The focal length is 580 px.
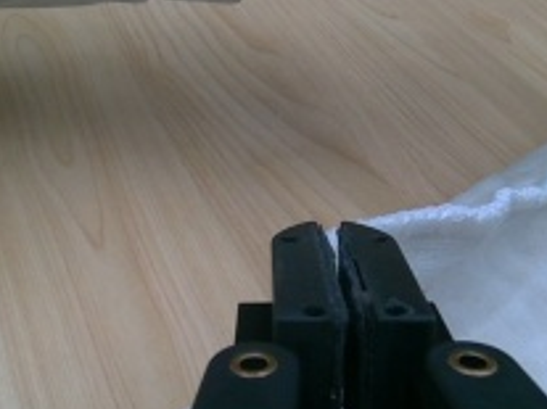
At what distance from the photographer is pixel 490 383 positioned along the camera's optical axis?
0.208 feet

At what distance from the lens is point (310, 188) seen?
0.268 meters

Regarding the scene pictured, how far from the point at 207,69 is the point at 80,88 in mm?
67

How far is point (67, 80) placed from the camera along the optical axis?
296mm

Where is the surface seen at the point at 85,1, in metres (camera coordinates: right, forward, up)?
(-0.074, 0.232, 0.081)

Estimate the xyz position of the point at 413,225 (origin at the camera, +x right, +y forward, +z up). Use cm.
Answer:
(3.9, 16.1, -0.6)

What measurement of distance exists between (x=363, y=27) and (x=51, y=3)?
20.1cm

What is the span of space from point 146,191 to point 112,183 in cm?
1.6

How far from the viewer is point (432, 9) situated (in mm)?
396

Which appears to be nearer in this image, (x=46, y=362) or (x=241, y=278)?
(x=46, y=362)

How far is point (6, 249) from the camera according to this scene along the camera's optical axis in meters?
0.223

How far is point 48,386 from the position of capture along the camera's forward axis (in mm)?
190

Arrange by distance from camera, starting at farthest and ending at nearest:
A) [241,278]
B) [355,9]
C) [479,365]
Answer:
1. [355,9]
2. [241,278]
3. [479,365]

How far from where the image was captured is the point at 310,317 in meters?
0.074

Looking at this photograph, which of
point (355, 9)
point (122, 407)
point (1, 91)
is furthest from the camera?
point (355, 9)

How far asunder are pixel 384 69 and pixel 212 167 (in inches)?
5.26

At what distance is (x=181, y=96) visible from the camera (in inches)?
11.78

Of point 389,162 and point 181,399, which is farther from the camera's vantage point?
point 389,162

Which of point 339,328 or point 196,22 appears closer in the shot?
point 339,328

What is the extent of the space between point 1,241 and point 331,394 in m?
0.189

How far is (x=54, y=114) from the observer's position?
0.911ft

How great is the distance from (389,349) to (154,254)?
0.169 meters

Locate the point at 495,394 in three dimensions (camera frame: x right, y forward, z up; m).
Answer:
(0.024, 0.062, -0.021)
